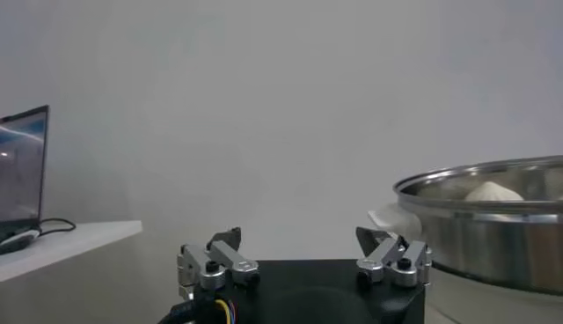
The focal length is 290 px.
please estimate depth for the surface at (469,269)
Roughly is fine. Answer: 257 mm
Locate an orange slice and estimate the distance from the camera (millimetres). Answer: no orange slice in this image
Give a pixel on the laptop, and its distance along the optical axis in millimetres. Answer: (22,166), 573 mm
